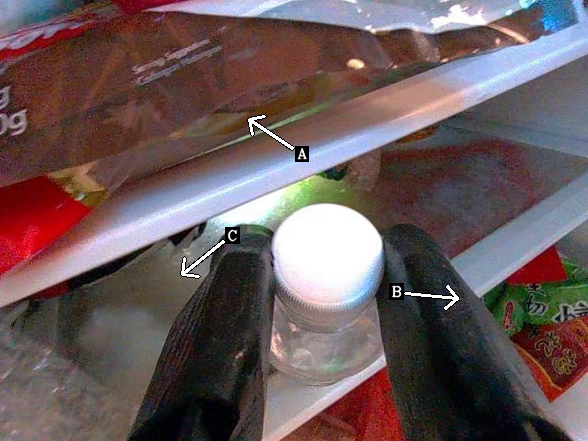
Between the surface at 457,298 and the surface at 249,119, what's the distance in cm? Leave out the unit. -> 7.0
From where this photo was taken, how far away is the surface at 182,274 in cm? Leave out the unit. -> 37.6
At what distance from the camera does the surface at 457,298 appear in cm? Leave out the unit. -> 6.5
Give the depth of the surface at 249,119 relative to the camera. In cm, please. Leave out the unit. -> 10.4
